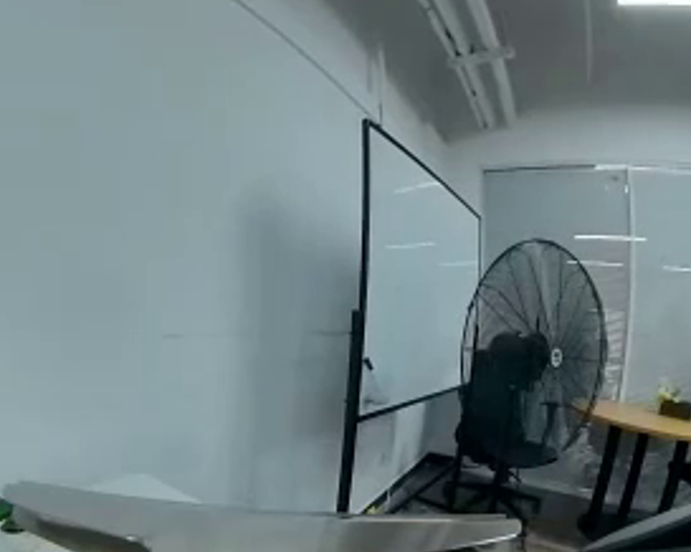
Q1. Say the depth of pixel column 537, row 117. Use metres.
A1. 3.256 metres or so.

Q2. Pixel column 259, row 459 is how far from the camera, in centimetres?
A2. 116.3 centimetres from the camera.

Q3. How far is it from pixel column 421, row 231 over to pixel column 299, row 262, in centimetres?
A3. Close to 48.8 centimetres.

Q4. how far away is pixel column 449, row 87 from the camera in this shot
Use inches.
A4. The camera is 140.7 inches from pixel column 449, row 87.

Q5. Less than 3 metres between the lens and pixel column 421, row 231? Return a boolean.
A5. true

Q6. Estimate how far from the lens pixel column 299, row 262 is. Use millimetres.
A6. Looks like 1433 millimetres.

